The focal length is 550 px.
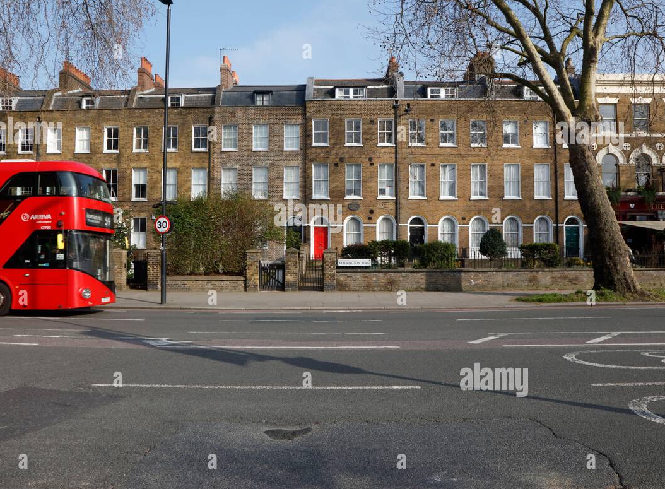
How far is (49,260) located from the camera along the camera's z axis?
1387cm

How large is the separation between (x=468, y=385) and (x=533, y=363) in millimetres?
1797

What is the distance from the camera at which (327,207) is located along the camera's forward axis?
1343 inches

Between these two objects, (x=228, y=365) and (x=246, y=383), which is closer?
(x=246, y=383)

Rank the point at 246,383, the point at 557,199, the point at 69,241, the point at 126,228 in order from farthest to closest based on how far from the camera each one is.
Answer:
the point at 557,199
the point at 126,228
the point at 69,241
the point at 246,383

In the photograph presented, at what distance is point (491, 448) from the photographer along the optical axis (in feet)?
14.1

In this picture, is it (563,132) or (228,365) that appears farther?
(563,132)

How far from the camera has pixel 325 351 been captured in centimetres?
873

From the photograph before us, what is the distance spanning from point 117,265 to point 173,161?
46.0 ft

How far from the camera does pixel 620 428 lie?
482cm

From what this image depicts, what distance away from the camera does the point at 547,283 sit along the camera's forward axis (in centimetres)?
2246

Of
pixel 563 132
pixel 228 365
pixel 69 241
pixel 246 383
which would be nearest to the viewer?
pixel 246 383

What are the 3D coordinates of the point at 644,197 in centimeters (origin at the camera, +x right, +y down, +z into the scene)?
(1851, -277, 3335)

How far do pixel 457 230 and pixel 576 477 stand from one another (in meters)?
31.3

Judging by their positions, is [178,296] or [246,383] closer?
[246,383]

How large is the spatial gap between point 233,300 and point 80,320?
246 inches

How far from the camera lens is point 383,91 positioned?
116 feet

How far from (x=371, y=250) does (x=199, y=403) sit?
23462mm

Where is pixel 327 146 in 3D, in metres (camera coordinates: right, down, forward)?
(-0.35, -6.16, 34.44)

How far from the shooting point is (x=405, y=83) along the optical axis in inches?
1406

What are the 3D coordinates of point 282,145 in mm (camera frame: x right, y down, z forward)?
(-3215, -6324, 34776)

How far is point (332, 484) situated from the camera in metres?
3.54

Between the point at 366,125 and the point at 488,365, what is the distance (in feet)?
93.3
